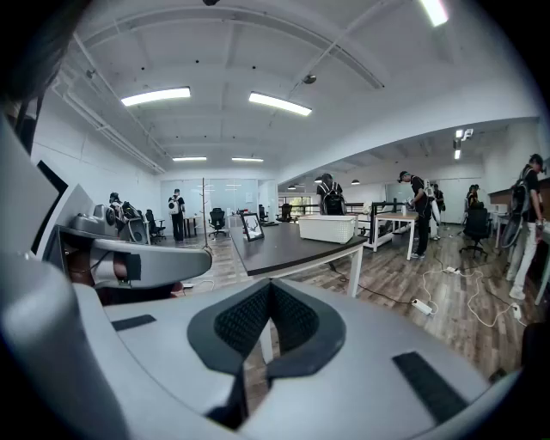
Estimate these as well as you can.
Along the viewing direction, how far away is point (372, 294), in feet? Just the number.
3.6
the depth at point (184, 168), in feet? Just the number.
15.5
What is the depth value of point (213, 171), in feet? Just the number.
16.9
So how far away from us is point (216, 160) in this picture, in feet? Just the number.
16.9
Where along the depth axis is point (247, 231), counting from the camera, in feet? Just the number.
3.0
